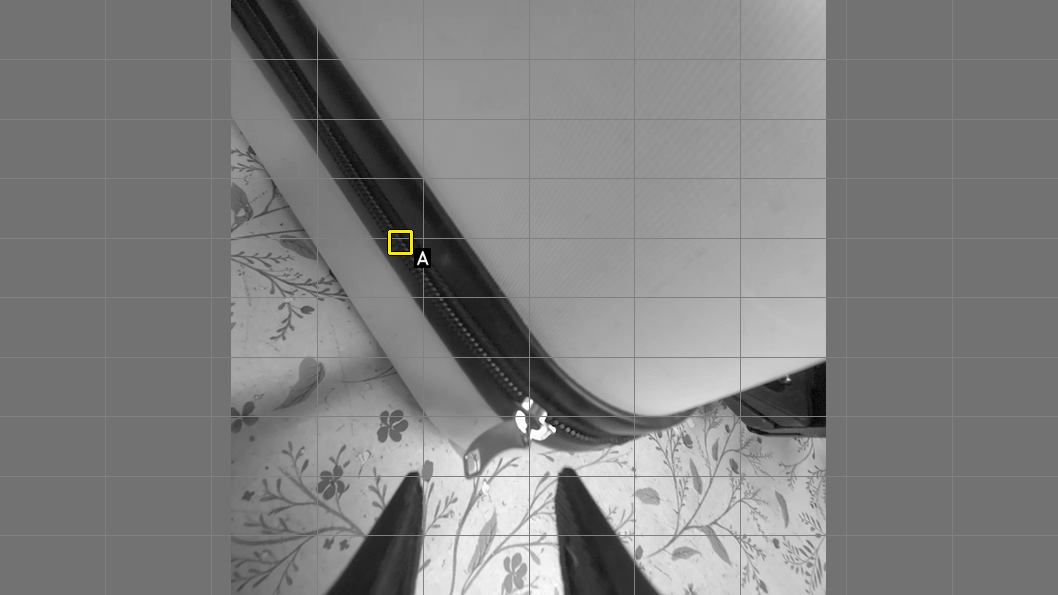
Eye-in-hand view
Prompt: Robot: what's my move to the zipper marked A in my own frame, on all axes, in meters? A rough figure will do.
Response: left 0.03 / up 0.05 / forward 0.04

